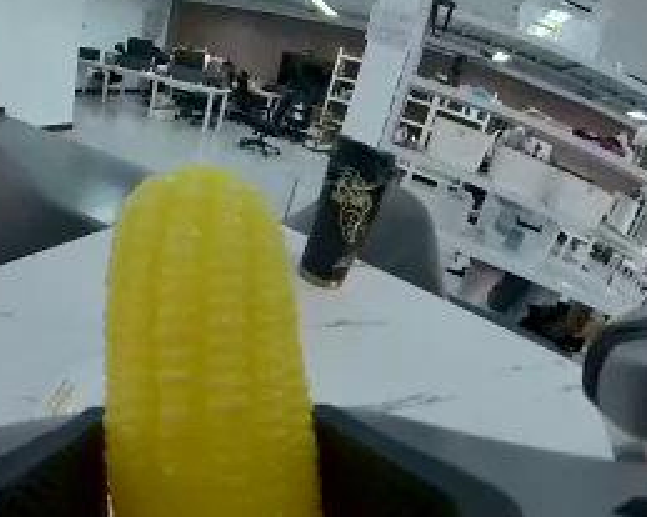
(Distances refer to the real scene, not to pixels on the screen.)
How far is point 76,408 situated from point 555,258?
10.176 feet

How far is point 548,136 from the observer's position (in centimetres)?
205.7

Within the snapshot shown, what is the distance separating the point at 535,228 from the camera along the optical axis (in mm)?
2309

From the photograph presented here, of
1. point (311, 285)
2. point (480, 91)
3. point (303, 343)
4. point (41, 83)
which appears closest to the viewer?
point (303, 343)

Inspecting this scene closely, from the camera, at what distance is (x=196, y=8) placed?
454.7cm

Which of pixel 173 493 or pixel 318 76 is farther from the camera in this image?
pixel 318 76

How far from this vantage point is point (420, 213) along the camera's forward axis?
0.94m

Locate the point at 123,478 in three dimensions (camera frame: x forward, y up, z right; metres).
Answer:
(0.067, -0.048, -0.039)

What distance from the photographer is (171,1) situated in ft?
14.48

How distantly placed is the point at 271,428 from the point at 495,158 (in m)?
2.52

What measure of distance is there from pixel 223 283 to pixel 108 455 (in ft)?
0.15

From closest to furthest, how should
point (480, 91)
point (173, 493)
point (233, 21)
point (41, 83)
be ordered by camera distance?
point (173, 493) → point (480, 91) → point (41, 83) → point (233, 21)

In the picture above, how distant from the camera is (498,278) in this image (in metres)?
2.67

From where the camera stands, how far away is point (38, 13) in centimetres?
276.0

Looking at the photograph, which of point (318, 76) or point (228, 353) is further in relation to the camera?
point (318, 76)

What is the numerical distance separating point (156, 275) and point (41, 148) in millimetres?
3644

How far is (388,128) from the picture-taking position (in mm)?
2185

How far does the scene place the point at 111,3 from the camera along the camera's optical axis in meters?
3.86

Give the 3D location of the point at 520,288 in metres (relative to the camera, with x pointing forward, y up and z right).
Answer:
(2.642, -0.216, 1.369)

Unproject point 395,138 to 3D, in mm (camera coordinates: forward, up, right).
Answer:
(2291, 717, 459)

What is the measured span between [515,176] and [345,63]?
343.5cm

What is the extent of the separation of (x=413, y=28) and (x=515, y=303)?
1910 mm
